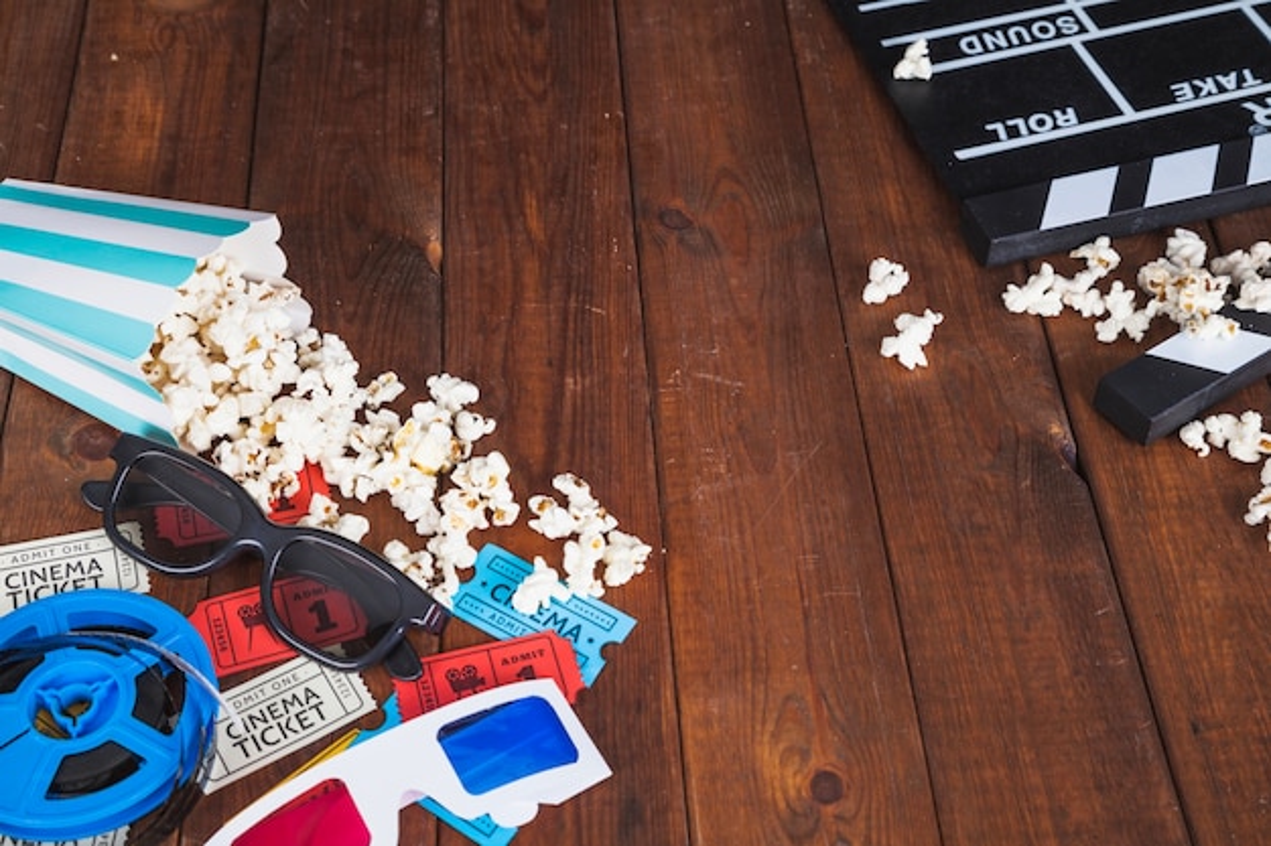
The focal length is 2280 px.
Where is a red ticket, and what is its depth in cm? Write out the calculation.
Position in the image: (490, 670)
Endpoints: (396, 690), (573, 654)
Size in pixels = √((573 − 396)² + (690 − 654)²) = 181 px
True size ≈ 6.7 cm
Distance = focal length × true size ÷ size in pixels = 2280 × 6.7 ÷ 181 = 84.4 cm
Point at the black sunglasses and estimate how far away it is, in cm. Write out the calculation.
Position in the image: (293, 556)
Endpoints: (86, 483), (435, 633)
Size in pixels = √((435 − 86)² + (633 − 483)²) = 380 px
True size ≈ 14.2 cm
Distance = focal length × true size ÷ size in pixels = 2280 × 14.2 ÷ 380 = 85.2 cm
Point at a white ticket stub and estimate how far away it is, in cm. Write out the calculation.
Position in the image: (283, 717)
Endpoints: (204, 790), (360, 676)
Size in pixels = √((360 − 204)² + (790 − 676)²) = 193 px
True size ≈ 7.1 cm
Distance = focal length × true size ÷ size in pixels = 2280 × 7.1 ÷ 193 = 83.9 cm
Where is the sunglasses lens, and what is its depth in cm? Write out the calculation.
Position in the image: (506, 743)
Endpoints: (447, 755), (567, 731)
Size in pixels = √((567 − 447)² + (755 − 731)²) = 122 px
True size ≈ 4.4 cm
Distance = focal length × true size ÷ size in pixels = 2280 × 4.4 ÷ 122 = 82.2 cm
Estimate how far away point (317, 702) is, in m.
0.836
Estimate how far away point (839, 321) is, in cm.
95.1
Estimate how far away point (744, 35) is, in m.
1.063
